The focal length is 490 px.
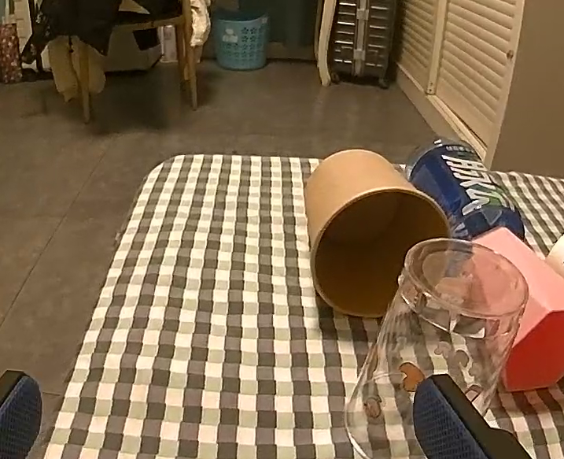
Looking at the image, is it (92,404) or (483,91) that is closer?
(92,404)

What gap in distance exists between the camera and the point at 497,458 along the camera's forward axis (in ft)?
0.243

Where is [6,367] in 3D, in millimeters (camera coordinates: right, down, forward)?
(-547, 277, 831)

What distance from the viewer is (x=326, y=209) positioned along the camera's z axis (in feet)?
0.910

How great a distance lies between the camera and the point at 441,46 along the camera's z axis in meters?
1.879

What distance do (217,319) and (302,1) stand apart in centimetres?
246.6

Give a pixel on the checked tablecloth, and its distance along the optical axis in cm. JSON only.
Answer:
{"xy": [229, 413], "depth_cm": 23.3}

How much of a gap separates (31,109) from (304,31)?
1480mm

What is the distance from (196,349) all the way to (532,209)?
0.356 m

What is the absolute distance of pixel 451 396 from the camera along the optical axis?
0.321 ft

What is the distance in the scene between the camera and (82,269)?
3.627ft

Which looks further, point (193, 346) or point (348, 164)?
point (348, 164)

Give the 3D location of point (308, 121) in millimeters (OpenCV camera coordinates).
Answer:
(114, -443, 1968)

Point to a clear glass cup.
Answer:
(437, 358)

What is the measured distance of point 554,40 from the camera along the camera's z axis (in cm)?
114.3

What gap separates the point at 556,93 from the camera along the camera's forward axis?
48.26 inches

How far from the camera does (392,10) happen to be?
7.066ft

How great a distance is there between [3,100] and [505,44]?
222.7cm

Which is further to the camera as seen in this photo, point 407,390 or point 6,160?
point 6,160
